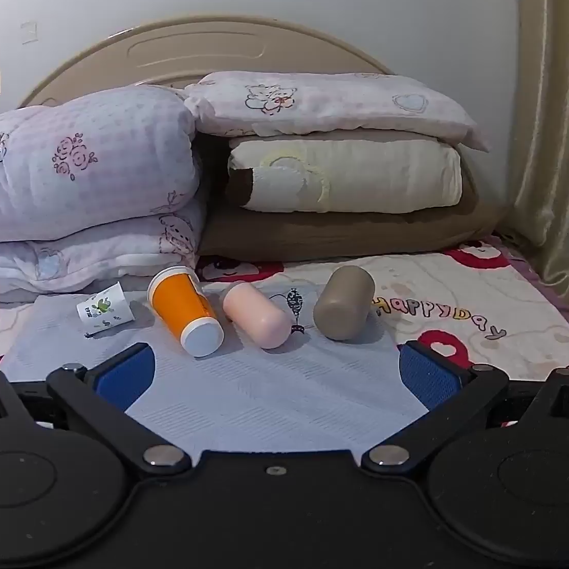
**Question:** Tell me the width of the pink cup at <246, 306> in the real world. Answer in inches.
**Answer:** 2.2 in

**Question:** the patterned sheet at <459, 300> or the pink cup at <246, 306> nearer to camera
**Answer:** The pink cup

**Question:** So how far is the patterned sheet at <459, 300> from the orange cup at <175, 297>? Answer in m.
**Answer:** 0.498 m

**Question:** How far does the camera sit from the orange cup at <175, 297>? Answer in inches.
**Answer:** 21.0 in

